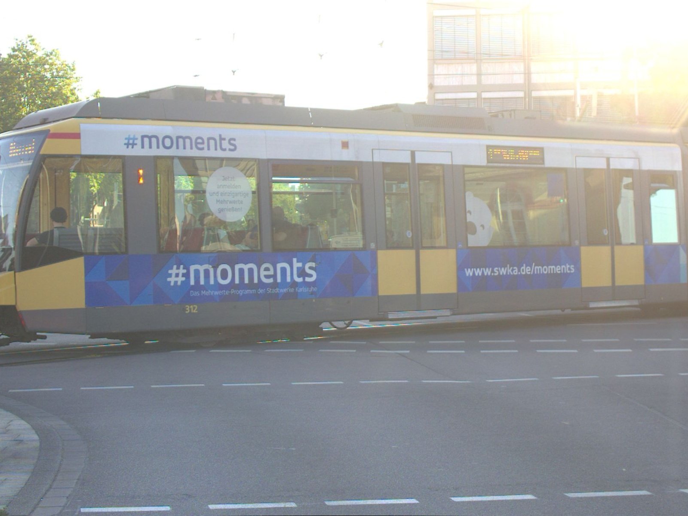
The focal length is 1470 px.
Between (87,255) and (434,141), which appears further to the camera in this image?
(434,141)

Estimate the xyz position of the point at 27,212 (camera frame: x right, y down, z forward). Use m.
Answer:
(-3.91, -0.56, 18.15)

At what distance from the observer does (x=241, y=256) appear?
19.6 m

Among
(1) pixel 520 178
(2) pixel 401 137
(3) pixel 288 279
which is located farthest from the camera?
(1) pixel 520 178

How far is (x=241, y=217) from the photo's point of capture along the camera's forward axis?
1952 centimetres

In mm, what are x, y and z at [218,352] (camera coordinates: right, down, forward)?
(-1618, 1213, 18931)

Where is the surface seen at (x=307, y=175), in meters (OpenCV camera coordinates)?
(-0.51, -1.14, 20.46)

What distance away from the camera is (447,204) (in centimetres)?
2191

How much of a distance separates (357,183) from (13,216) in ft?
16.7

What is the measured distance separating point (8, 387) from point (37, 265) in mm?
3470

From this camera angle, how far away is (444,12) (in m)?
55.2

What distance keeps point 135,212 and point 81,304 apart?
4.49ft

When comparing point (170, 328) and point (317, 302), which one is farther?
point (317, 302)

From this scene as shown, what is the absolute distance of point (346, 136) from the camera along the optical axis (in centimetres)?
2080

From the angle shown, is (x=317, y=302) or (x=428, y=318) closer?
(x=317, y=302)

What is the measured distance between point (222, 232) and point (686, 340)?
6.50 metres

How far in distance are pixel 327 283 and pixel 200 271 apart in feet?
6.88

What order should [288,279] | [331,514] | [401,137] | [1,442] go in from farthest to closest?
[401,137]
[288,279]
[1,442]
[331,514]

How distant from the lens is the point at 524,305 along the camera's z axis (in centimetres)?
2279

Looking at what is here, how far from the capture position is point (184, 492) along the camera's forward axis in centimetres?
871

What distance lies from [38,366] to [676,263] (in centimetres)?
1208

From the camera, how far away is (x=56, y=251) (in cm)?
1822

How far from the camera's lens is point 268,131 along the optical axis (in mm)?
19997
